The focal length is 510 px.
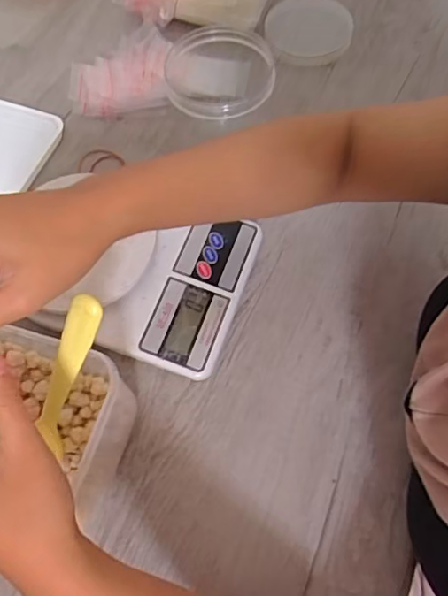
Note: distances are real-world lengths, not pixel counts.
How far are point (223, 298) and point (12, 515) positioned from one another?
0.237 meters

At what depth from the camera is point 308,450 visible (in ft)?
1.307

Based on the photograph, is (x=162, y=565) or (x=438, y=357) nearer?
(x=438, y=357)

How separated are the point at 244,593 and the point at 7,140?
48.6 cm

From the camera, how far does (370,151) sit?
0.351 meters

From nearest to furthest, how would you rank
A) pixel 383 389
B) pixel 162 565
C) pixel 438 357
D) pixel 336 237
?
pixel 438 357 < pixel 162 565 < pixel 383 389 < pixel 336 237

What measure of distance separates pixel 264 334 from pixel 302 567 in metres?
0.176

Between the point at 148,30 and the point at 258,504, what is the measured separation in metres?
0.488

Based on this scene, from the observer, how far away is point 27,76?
1.944ft

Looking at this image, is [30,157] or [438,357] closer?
[438,357]

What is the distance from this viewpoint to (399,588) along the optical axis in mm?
353

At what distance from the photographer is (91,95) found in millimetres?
542

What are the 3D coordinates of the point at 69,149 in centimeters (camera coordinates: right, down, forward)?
(-16.4, -15.8, 53.8)

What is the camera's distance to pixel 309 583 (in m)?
0.361

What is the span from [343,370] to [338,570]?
14.6 cm

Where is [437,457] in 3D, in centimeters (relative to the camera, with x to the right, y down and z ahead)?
(12.2, 9.1, 29.1)

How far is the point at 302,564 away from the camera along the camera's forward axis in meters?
0.366

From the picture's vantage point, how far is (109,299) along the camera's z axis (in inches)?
16.59

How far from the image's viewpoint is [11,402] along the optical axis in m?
0.264

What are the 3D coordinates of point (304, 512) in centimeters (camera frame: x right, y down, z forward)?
(5.9, 15.8, 37.9)

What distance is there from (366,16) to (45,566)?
64.7 cm

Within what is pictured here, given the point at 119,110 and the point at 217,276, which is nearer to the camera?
the point at 217,276

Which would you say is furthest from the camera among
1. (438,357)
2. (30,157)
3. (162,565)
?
(30,157)
